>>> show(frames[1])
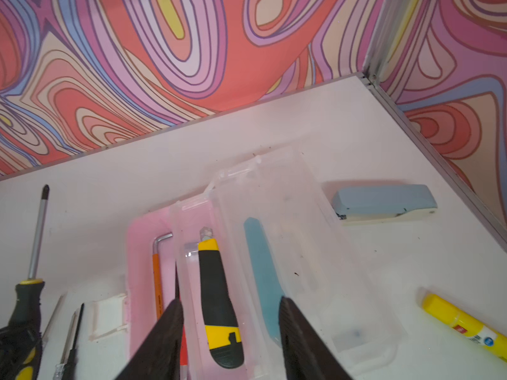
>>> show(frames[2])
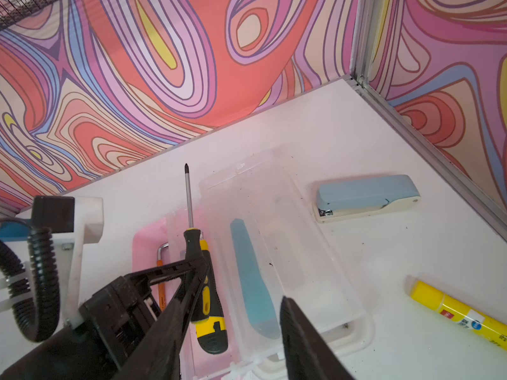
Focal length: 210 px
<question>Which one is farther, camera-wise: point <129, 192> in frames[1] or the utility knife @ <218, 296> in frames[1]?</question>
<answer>point <129, 192> in frames[1]</answer>
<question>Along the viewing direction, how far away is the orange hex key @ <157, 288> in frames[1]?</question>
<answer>~35.0 cm</answer>
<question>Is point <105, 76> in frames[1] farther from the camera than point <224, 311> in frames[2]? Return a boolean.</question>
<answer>true</answer>
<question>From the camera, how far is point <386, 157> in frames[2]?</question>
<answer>~44.6 cm</answer>
